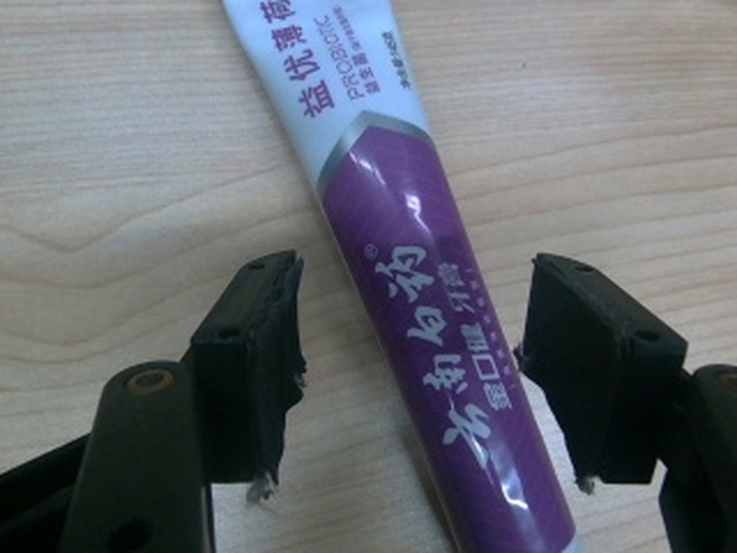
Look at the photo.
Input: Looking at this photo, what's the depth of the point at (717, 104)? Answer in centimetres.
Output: The point at (717, 104) has a depth from the camera of 16.1 cm.
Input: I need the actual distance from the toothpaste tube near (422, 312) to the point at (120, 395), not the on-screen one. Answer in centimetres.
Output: The point at (120, 395) lies at a distance from the toothpaste tube near (422, 312) of about 6.9 cm.
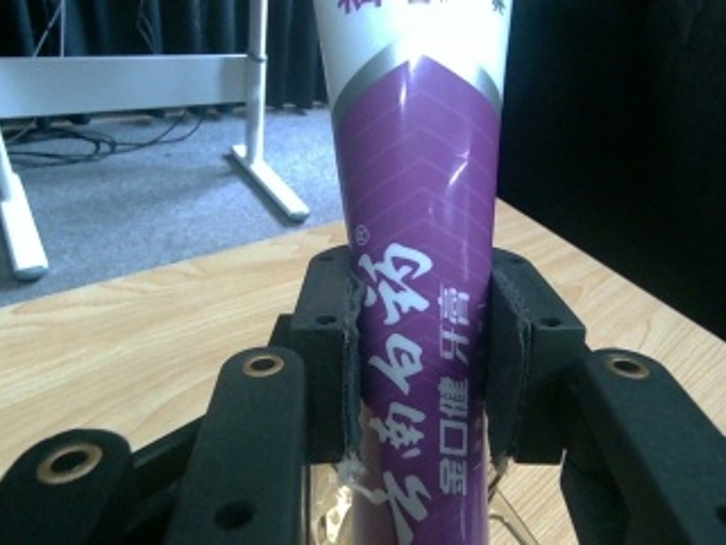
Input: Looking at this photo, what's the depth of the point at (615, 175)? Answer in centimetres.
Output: The point at (615, 175) has a depth from the camera of 118.7 cm.
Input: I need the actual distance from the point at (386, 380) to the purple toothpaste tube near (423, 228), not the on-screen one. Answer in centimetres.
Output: The purple toothpaste tube near (423, 228) lies at a distance from the point at (386, 380) of about 2.8 cm.
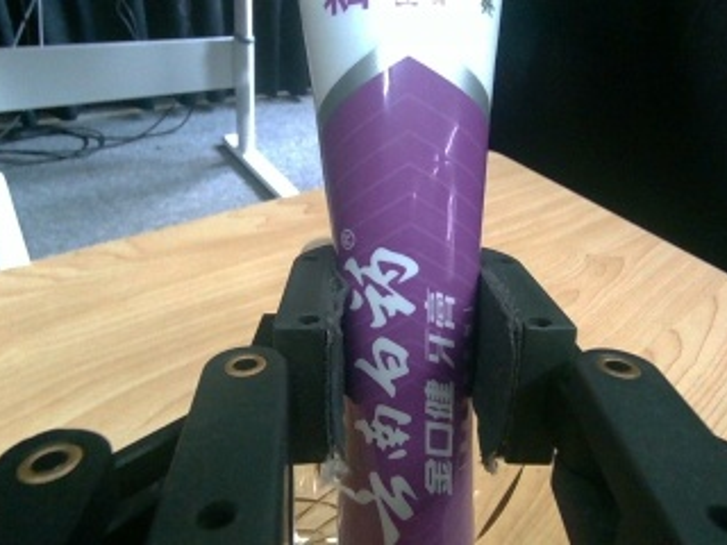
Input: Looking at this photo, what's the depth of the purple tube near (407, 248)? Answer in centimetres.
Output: The purple tube near (407, 248) has a depth from the camera of 8.5 cm.
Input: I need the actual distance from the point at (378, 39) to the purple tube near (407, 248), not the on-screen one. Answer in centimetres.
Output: The purple tube near (407, 248) lies at a distance from the point at (378, 39) of about 3.5 cm.
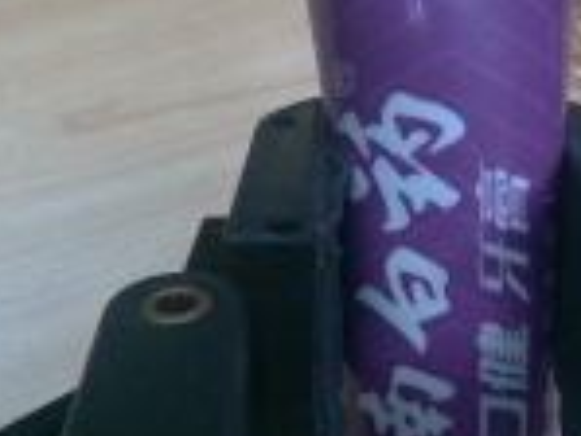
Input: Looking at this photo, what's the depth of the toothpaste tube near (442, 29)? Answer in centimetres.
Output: The toothpaste tube near (442, 29) has a depth from the camera of 8.1 cm.
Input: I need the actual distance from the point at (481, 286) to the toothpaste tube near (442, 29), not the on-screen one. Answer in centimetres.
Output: The toothpaste tube near (442, 29) lies at a distance from the point at (481, 286) of about 2.6 cm.
